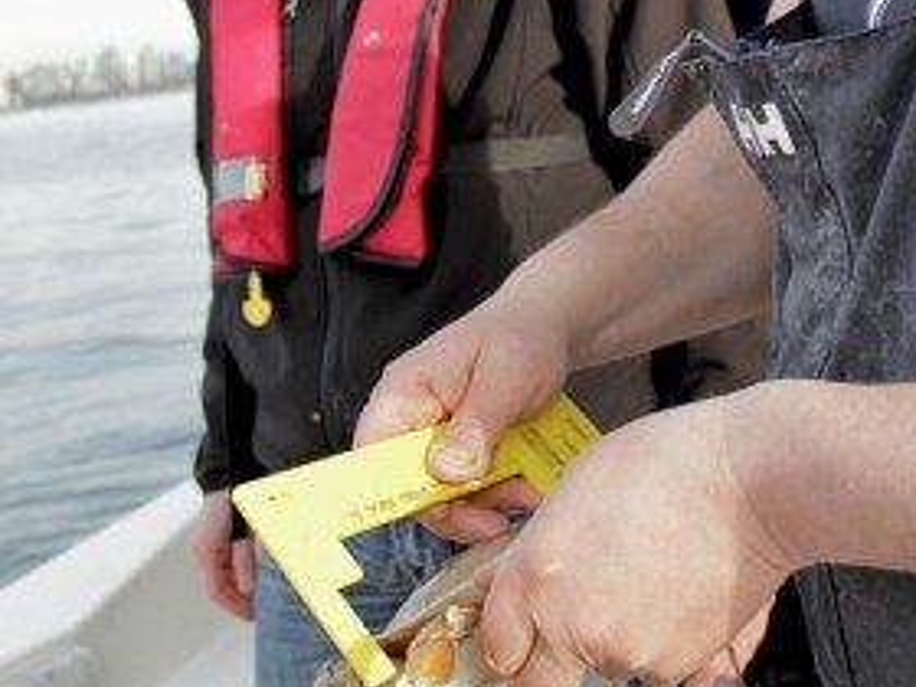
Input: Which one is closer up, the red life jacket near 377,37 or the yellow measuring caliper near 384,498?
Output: The yellow measuring caliper.
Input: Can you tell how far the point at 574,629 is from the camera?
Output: 89.2 cm.
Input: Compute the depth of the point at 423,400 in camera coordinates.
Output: 112.5 cm.
